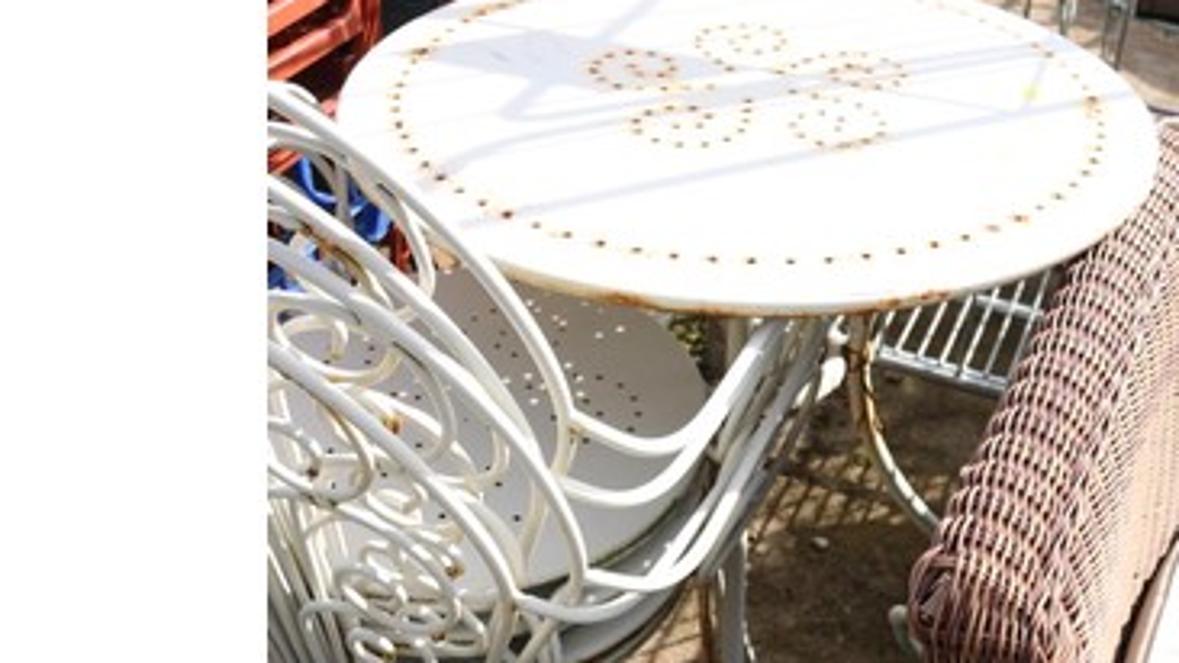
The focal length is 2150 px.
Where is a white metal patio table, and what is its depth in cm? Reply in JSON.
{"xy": [752, 156], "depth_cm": 182.7}
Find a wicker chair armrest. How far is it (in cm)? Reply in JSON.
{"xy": [1087, 545], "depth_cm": 161.5}
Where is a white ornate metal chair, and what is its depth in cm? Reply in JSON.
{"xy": [488, 484], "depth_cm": 153.4}
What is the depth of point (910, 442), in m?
2.723
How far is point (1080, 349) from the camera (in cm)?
168.7
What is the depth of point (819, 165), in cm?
181.8
